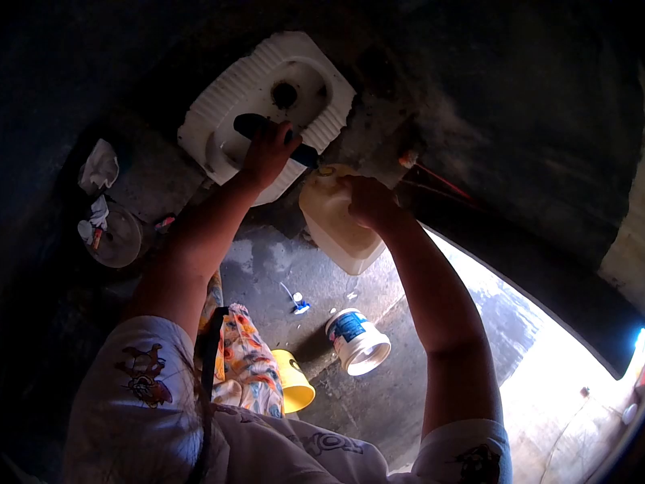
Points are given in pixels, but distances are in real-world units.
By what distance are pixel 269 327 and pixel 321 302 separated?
1.070ft

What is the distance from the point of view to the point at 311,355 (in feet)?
5.148

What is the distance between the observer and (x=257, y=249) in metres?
1.059

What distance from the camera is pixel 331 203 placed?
0.406m

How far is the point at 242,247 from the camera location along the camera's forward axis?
3.341 ft

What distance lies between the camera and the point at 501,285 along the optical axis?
4.193 ft

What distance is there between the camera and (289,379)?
1.209 meters

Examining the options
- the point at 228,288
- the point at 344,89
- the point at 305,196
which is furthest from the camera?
the point at 228,288

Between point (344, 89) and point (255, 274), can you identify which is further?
point (255, 274)

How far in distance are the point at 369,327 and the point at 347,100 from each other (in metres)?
1.177

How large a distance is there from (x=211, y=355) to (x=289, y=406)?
1212mm

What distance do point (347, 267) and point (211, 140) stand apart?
541 millimetres

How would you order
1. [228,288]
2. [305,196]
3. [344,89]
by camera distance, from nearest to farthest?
1. [305,196]
2. [344,89]
3. [228,288]

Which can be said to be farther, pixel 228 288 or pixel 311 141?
pixel 228 288

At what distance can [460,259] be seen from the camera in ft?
5.252

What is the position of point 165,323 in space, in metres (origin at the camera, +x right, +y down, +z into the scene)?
(-0.133, 0.072, 0.173)

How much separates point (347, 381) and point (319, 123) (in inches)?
63.64

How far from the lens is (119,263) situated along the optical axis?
2.061ft

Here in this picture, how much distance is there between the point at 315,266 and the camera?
1.225 metres

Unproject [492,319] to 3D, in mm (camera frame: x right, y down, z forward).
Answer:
(1051, 478, 1204)

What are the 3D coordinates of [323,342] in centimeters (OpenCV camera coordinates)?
(1.6, 66.9, 155.2)

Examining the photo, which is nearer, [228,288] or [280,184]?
[280,184]

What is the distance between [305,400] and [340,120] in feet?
4.952
